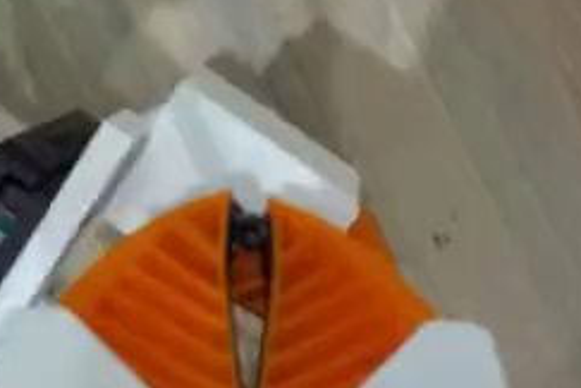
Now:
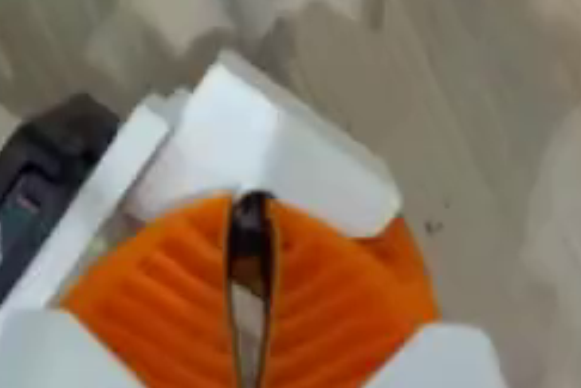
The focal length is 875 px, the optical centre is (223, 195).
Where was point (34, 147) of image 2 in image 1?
[14, 160]
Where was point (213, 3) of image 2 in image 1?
[222, 27]
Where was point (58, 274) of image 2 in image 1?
[36, 278]
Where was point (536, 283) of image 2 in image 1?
[546, 294]
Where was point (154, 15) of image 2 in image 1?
[166, 40]
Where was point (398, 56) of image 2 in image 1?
[401, 74]
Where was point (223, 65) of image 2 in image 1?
[193, 82]
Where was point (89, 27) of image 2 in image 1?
[108, 53]
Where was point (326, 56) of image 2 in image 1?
[332, 75]
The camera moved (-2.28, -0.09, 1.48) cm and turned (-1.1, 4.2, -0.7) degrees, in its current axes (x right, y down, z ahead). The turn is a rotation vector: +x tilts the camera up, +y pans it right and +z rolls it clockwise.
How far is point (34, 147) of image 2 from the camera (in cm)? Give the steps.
In image 1: (14, 160)
Lens distortion: small
With the camera's turn undone = (14, 160) rotated by (1.1, -4.2, 0.7) degrees = (-55, 139)
Shift in x = -55 - 34 = -89 px
Pixels from centre = -55 - 223 = -278 px
Depth = (focal length * move right - pixels from centre * move ahead) / shift = (875 * (-2.28) - (-278) * 1.48) / (-89) = (-1995 - (-411.44)) / (-89) = -1583.56 / (-89) = 17.8 cm
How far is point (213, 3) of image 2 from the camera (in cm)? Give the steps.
In image 1: (222, 27)
Lens distortion: small
With the camera's turn undone = (222, 27) rotated by (1.1, -4.2, 0.7) degrees = (160, 9)
Shift in x = 160 - 213 = -53 px
Pixels from centre = 160 - 223 = -63 px
Depth = (focal length * move right - pixels from centre * move ahead) / shift = (875 * (-2.28) - (-63) * 1.48) / (-53) = (-1995 - (-93.24)) / (-53) = -1901.76 / (-53) = 35.9 cm
